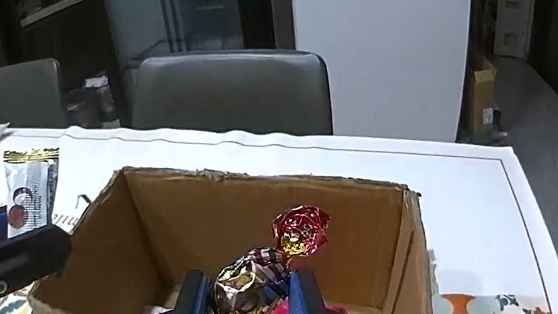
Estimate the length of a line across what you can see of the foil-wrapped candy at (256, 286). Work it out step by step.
True span ≈ 1.8 cm
Endpoints: (229, 265), (276, 302)
Span in pixels = √((276 − 229)² + (302 − 265)²) = 60 px
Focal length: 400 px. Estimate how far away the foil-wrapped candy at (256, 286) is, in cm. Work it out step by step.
Distance from the camera = focal length × true span / span in pixels = 400 × 1.8 / 60 = 12.0 cm
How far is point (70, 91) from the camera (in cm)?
235.0
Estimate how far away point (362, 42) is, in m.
1.26
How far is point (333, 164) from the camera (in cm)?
56.8
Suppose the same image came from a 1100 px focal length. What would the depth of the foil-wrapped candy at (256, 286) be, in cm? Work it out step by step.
Distance from the camera = focal length × true span / span in pixels = 1100 × 1.8 / 60 = 33.0 cm
